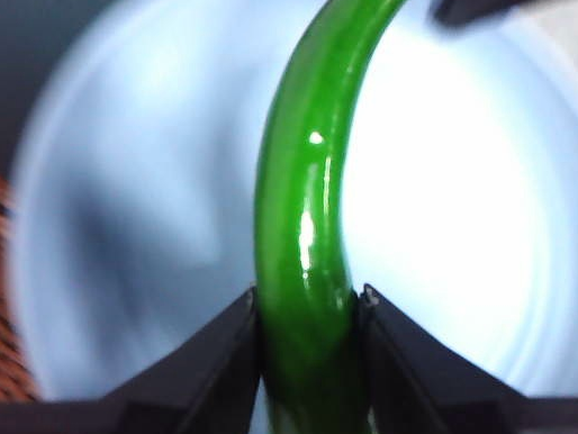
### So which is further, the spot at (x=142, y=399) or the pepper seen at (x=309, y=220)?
The pepper seen at (x=309, y=220).

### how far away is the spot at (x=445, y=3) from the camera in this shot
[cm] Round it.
17 cm.

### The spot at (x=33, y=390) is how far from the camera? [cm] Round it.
21 cm.

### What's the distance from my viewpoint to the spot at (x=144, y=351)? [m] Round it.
0.22 m.

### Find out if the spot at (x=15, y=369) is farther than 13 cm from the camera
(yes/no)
Yes.

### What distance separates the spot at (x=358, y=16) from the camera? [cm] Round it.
13 cm.

